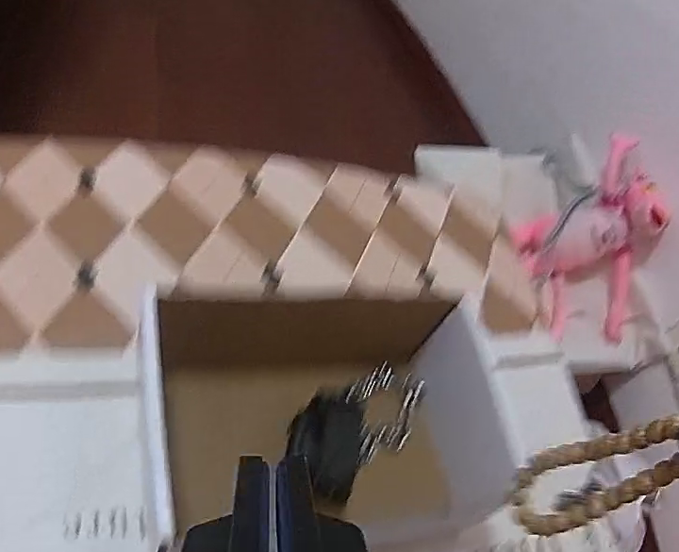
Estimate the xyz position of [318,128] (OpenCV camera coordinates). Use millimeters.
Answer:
(-43, -335, 1291)

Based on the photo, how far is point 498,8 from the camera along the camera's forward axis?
4.111 feet

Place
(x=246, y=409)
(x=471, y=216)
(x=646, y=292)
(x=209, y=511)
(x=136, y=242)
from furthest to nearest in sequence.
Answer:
1. (x=646, y=292)
2. (x=471, y=216)
3. (x=136, y=242)
4. (x=246, y=409)
5. (x=209, y=511)

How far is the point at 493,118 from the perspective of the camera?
1303mm

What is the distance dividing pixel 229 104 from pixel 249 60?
0.209 m

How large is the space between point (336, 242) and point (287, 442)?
0.537 feet

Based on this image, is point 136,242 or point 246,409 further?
point 136,242

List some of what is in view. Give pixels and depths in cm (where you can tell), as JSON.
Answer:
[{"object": "open cardboard box", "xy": [470, 397], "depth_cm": 31.6}, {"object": "bracelet", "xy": [591, 477]}, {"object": "shiny silver chain", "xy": [389, 405]}]

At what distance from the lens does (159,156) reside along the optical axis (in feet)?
1.367

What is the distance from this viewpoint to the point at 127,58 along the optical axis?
1.227 m

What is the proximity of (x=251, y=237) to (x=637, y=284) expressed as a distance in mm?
745

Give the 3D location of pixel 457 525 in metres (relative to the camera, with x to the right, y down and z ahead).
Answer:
(0.068, 0.135, 0.293)

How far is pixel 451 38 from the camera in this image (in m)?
1.454

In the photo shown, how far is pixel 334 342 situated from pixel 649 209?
68.8cm

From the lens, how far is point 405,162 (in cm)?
133.0

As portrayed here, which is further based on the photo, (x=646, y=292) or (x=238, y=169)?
(x=646, y=292)

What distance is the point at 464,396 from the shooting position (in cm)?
32.2

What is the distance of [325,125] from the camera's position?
1.310 metres
